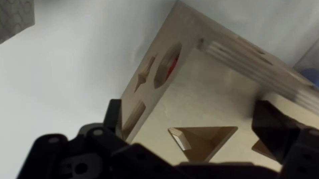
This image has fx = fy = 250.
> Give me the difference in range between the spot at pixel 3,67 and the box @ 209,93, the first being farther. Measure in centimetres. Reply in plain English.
The spot at pixel 3,67 is farther from the camera than the box @ 209,93 by 10.6 centimetres.
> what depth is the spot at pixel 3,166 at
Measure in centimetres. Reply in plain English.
From the look of it, the spot at pixel 3,166 is 34.7 centimetres from the camera.
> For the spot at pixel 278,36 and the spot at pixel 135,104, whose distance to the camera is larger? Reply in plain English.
Out of the spot at pixel 278,36 and the spot at pixel 135,104, the one further from the camera is the spot at pixel 278,36.
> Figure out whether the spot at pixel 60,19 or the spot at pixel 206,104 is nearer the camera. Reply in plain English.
For the spot at pixel 206,104 versus the spot at pixel 60,19, closer to the camera is the spot at pixel 206,104.
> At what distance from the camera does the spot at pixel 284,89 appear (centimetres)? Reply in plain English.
In camera coordinates, the spot at pixel 284,89 has a depth of 15.9 centimetres.
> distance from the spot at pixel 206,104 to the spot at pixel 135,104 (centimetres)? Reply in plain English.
The straight-line distance between the spot at pixel 206,104 and the spot at pixel 135,104 is 7.5 centimetres.
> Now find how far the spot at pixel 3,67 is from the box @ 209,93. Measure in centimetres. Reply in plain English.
Between the box @ 209,93 and the spot at pixel 3,67, the distance is 24.0 centimetres.
